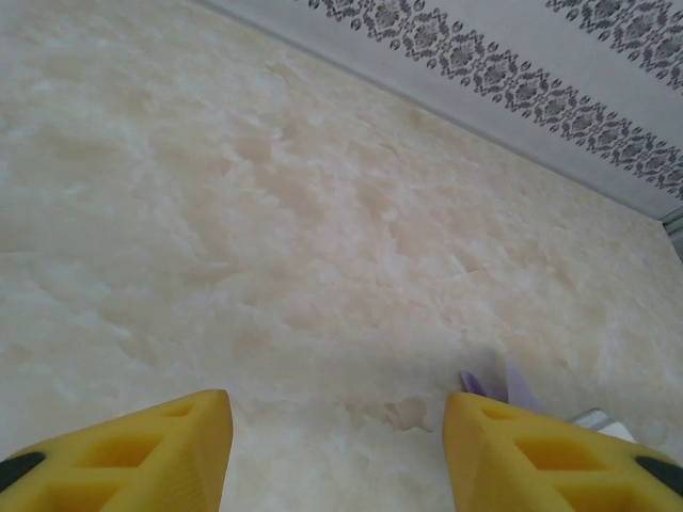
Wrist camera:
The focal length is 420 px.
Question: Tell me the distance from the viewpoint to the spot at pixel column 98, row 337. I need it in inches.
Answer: Roughly 10.4 in

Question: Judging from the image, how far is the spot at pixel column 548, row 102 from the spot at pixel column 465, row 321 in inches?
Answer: Roughly 16.2 in

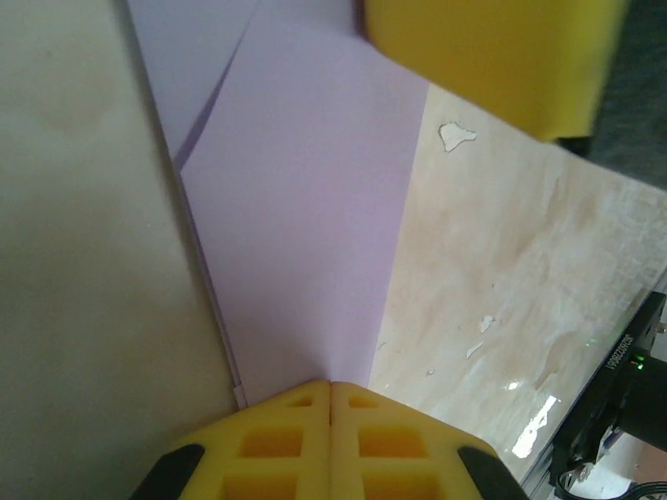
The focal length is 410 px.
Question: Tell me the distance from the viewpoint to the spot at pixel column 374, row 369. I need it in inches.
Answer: Roughly 4.2 in

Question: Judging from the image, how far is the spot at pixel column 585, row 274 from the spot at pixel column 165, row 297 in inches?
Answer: Roughly 8.4 in

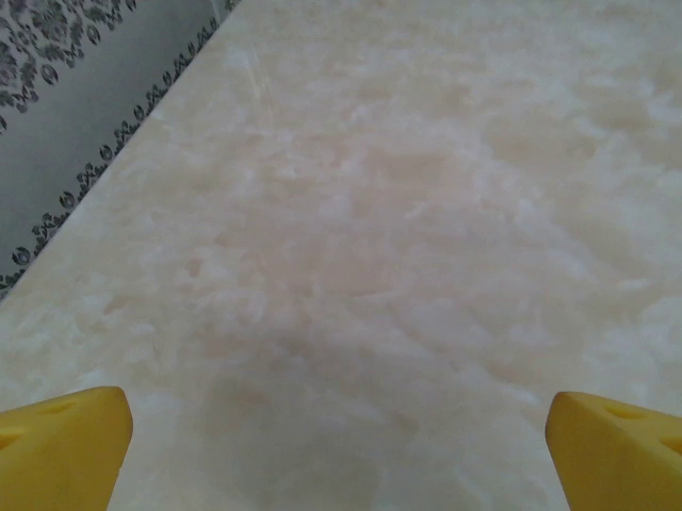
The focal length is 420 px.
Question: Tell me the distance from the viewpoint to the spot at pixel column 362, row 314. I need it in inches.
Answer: Roughly 8.6 in

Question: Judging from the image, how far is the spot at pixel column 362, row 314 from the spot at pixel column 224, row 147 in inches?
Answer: Roughly 6.9 in

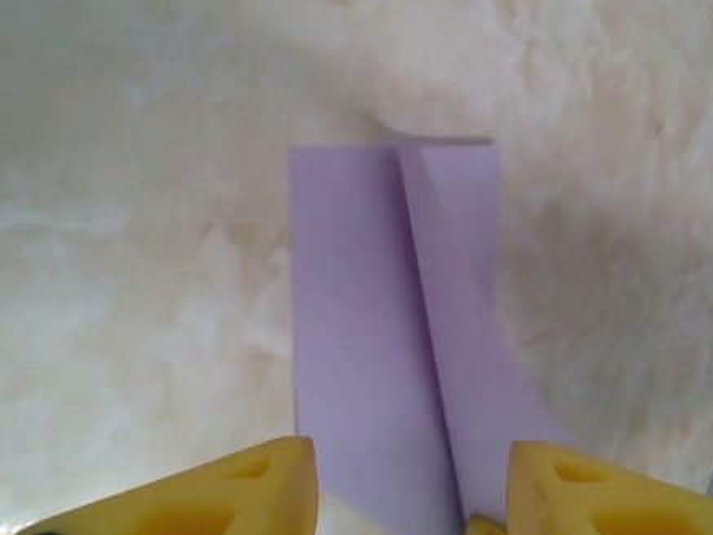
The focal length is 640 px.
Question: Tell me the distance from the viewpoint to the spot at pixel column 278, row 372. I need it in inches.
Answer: Roughly 7.7 in

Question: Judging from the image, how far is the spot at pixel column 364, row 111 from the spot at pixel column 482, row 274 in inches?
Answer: Roughly 3.5 in

